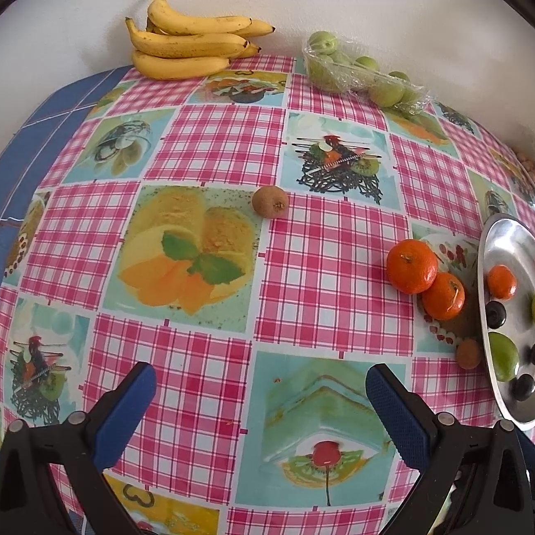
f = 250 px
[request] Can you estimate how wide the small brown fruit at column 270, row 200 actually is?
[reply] 2.8 centimetres
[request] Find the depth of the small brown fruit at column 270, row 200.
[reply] 17.2 centimetres
